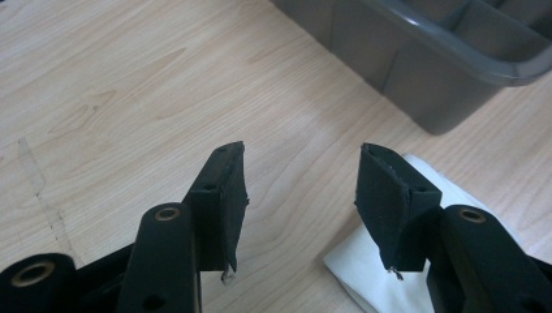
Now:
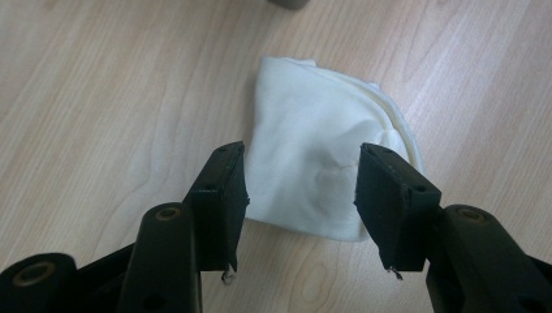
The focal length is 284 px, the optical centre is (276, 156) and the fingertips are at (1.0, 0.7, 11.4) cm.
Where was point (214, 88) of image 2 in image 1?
[345, 162]
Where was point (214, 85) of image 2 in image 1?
[345, 160]
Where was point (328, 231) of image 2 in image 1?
out of view
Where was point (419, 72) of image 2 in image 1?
[535, 226]
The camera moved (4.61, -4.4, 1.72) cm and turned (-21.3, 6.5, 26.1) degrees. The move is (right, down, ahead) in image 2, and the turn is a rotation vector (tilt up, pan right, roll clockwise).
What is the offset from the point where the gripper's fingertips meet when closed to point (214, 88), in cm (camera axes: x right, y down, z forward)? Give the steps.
Same point in image 1: (345, 162)
Lens distortion: small
Without the rotation = (345, 162) rotated by (21.3, -6.5, -26.1) degrees = (287, 30)
Disparity in x = 287 - 214 = 73 px
Pixels from centre = 287 - 276 = 11 px
Depth = (focal length × move right - pixels from centre × move ahead) / disparity = (284 × 4.61 - 11 × 1.72) / 73 = (1309.24 - 18.92) / 73 = 1290.32 / 73 = 17.7 cm
Right of the camera = (x - centre x) × depth / focal length = (214 - 276) × 17.7 / 284 = -3.9 cm
Down from the camera = (y - centre y) × depth / focal length = (88 - 156) × 17.7 / 284 = -4.2 cm
Offset = (right, down, depth) - fingertips = (-3.9, -4.2, 17.7) - (1.0, 0.7, 11.4) = (-4.9, -4.9, 6.3) cm
If I closed now, would that point be between the fingertips? no
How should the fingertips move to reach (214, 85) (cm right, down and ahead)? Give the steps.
Same point in image 1: (345, 160)
Lens distortion: small
Without the rotation = (345, 160) rotated by (21.3, -6.5, -26.1) degrees = (286, 28)
Disparity in x = 286 - 214 = 72 px
Pixels from centre = 286 - 276 = 10 px
Depth = (focal length × move right - pixels from centre × move ahead) / disparity = (284 × 4.61 - 10 × 1.72) / 72 = (1309.24 - 17.2) / 72 = 1292.04 / 72 = 17.9 cm
Right of the camera = (x - centre x) × depth / focal length = (214 - 276) × 17.9 / 284 = -3.9 cm
Down from the camera = (y - centre y) × depth / focal length = (85 - 156) × 17.9 / 284 = -4.5 cm
Offset = (right, down, depth) - fingertips = (-3.9, -4.5, 17.9) - (1.0, 0.7, 11.4) = (-4.9, -5.2, 6.5) cm
If I closed now, would that point be between the fingertips? no
